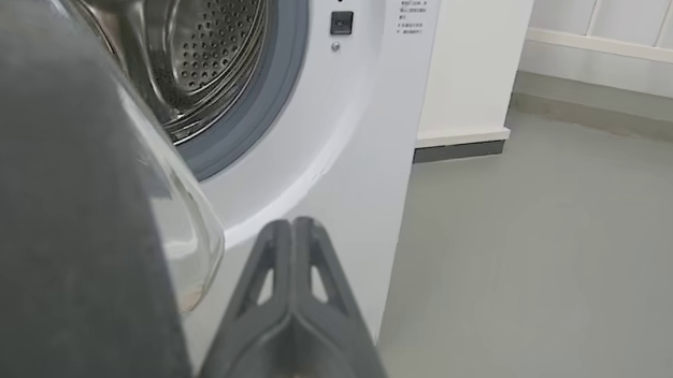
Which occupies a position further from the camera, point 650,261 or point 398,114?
point 650,261

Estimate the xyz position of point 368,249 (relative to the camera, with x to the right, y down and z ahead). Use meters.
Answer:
(0.038, 0.073, 0.649)

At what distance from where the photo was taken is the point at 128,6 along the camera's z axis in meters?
0.79

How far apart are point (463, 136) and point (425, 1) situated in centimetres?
91.6

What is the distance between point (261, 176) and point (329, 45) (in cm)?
15.2

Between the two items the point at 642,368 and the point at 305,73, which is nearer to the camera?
the point at 305,73

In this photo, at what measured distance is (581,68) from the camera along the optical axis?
201.7cm

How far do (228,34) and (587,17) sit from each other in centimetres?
160.2

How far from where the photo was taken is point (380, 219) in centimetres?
63.2

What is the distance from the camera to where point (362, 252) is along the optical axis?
25.59 inches

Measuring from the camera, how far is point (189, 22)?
837 millimetres

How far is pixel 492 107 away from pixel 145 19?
920 mm

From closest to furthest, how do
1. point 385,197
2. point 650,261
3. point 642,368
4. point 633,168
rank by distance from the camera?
point 385,197 → point 642,368 → point 650,261 → point 633,168

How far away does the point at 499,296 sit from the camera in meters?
0.94

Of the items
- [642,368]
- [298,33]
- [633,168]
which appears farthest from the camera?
[633,168]

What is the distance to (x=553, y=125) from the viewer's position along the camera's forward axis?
5.726ft

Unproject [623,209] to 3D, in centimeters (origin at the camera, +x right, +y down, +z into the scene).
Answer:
(66.3, 4.8, 125.9)

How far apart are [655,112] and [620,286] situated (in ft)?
3.77

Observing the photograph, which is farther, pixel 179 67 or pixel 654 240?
pixel 654 240

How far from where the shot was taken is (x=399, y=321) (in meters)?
0.86

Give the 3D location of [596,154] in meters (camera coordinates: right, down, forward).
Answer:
(0.742, -0.101, 1.559)

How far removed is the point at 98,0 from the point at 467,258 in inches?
30.74

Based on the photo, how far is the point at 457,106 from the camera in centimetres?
135.3
